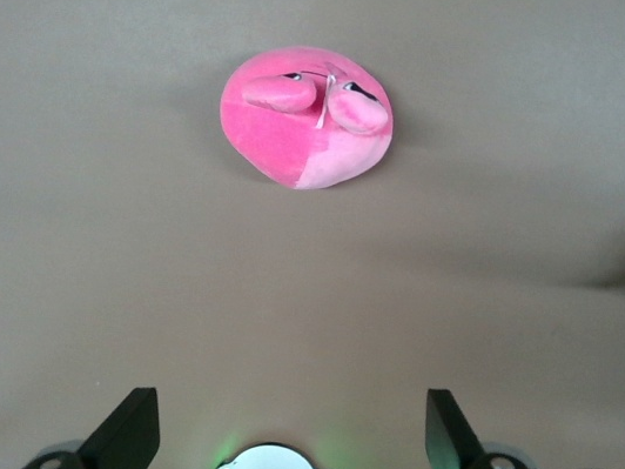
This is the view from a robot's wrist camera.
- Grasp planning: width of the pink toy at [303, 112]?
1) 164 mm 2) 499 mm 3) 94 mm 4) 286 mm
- 1
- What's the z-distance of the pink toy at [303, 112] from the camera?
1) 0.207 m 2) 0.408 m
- 2
